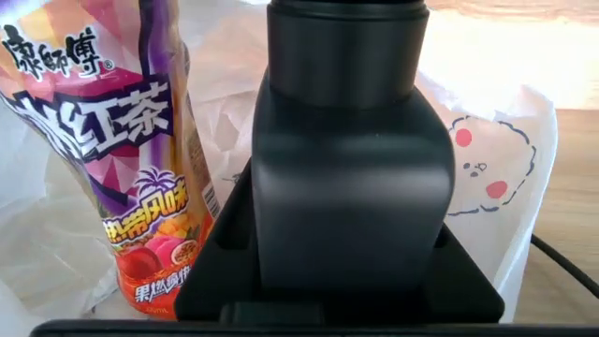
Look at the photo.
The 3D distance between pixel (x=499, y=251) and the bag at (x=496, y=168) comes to 4.7 cm.
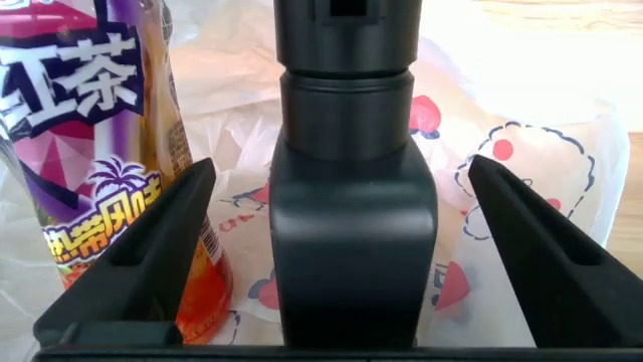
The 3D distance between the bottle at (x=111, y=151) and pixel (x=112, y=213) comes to 2.2 cm.
